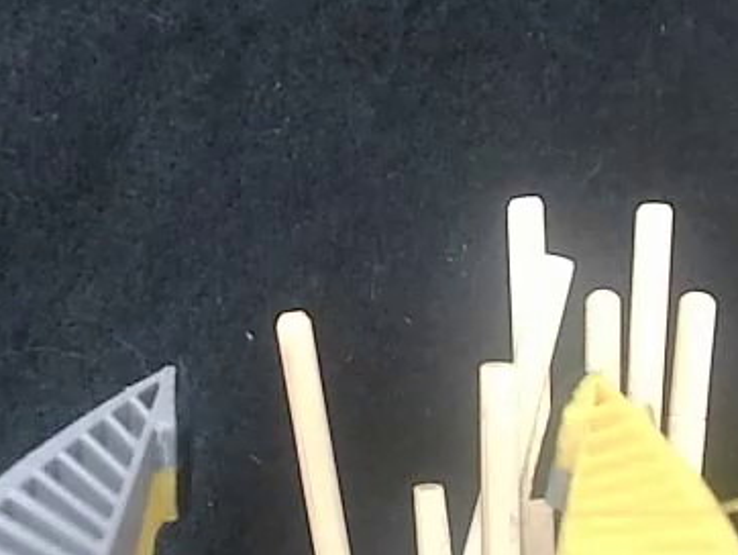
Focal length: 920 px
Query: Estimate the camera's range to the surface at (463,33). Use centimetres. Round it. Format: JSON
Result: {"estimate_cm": 16}
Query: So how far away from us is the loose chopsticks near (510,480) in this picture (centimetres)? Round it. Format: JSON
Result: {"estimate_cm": 15}
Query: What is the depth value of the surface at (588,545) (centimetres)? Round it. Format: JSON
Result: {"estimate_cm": 10}
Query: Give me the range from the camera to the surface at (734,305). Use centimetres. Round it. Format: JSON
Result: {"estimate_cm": 16}
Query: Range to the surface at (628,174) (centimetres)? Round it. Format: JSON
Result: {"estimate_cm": 16}
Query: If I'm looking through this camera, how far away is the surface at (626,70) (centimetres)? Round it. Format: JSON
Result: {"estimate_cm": 16}
